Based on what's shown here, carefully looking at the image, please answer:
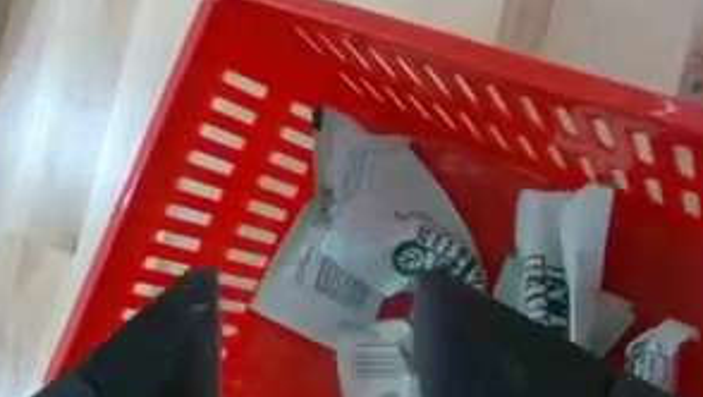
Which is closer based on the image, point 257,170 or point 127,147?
point 257,170

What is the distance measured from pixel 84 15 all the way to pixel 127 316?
14.1 cm

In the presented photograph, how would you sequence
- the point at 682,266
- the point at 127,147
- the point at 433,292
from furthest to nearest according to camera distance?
the point at 127,147
the point at 682,266
the point at 433,292

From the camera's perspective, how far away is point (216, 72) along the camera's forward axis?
0.589ft

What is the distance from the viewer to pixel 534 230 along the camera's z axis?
7.09 inches

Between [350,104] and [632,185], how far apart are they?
0.073 m

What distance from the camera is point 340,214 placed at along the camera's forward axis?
0.195 m

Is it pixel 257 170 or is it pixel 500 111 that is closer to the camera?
pixel 500 111

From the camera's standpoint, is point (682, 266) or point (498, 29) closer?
point (682, 266)

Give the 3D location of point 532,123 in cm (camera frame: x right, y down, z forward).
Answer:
(3.5, -1.5, 15.6)

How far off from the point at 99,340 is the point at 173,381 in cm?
12.0

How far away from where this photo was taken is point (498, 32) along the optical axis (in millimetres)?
202

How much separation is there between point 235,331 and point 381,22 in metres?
0.100

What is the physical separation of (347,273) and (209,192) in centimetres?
4.1

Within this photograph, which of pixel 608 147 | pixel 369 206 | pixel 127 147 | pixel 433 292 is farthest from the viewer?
pixel 127 147

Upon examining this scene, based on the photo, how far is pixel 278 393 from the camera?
0.210m

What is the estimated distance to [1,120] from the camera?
29.0cm

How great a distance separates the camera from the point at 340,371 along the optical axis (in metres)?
0.194

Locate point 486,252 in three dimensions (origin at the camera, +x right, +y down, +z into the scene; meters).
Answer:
(0.031, 0.013, 0.190)

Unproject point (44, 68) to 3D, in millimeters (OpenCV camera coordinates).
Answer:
(-118, -50, 284)

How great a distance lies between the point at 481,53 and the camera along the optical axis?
142 millimetres

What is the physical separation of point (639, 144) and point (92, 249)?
182 mm

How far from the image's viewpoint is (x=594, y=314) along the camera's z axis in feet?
0.564
